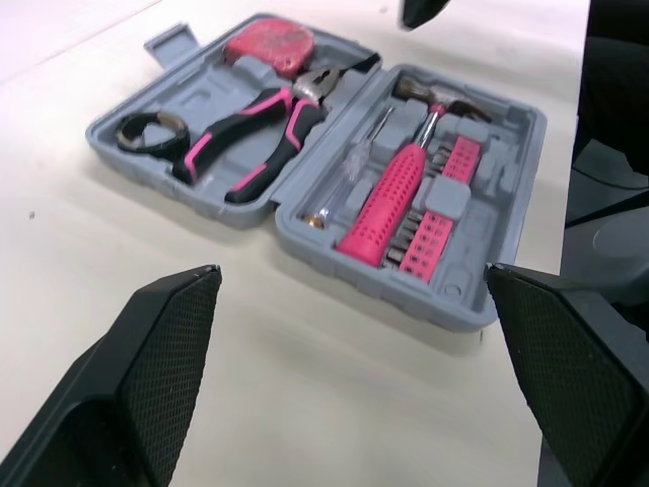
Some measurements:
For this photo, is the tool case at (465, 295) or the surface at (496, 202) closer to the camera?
The tool case at (465, 295)
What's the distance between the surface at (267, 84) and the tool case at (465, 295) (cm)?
Roughly 20.1 cm
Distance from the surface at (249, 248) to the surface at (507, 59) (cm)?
Roughly 31.8 cm
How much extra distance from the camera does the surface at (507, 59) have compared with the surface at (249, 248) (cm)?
Roughly 15.5 cm
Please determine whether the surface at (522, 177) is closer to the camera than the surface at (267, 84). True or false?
True
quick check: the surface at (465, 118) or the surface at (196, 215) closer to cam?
The surface at (196, 215)
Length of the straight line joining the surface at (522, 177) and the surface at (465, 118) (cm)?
Roughly 6.4 cm
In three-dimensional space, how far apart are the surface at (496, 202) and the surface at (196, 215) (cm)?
Roughly 17.8 cm
